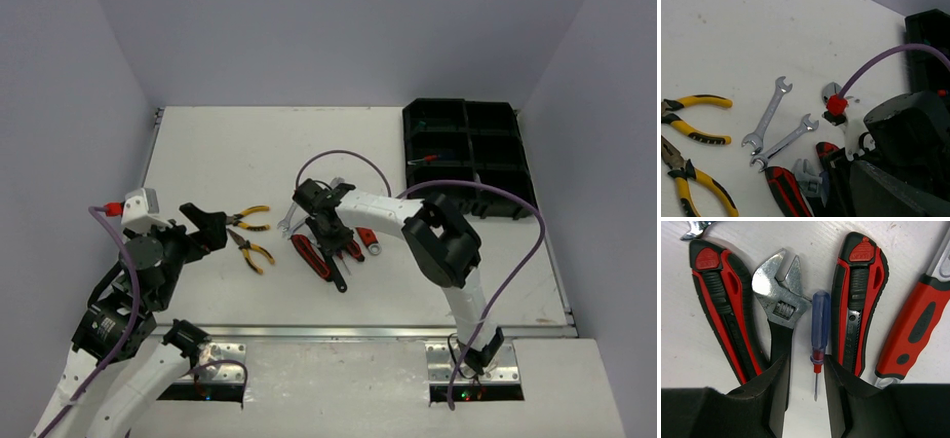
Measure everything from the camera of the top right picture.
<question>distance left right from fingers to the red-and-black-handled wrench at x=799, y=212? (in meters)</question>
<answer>0.056 meters to the right</answer>
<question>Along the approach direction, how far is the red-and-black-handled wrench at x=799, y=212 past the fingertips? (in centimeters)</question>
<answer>11.9 centimeters</answer>
